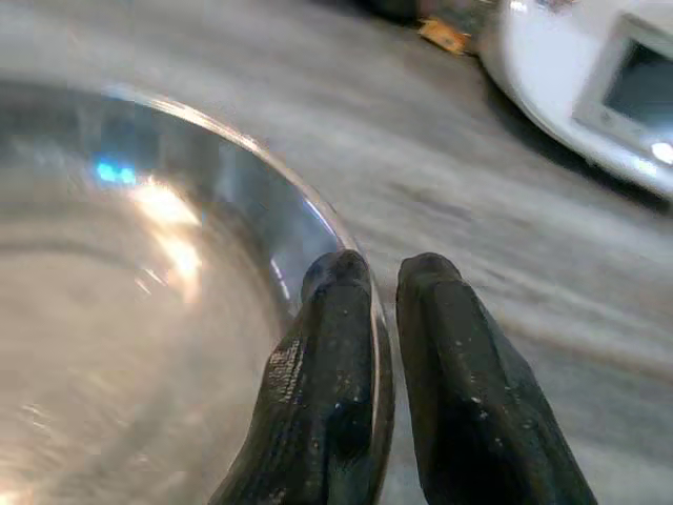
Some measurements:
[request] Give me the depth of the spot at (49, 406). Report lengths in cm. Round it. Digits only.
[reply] 11
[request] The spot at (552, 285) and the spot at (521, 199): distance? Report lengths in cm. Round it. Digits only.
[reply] 8
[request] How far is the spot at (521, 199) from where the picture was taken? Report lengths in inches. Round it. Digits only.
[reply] 10
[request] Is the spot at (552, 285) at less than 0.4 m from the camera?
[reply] yes
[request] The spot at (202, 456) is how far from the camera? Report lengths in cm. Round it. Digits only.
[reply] 11
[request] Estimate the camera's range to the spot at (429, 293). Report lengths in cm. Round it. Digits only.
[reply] 8
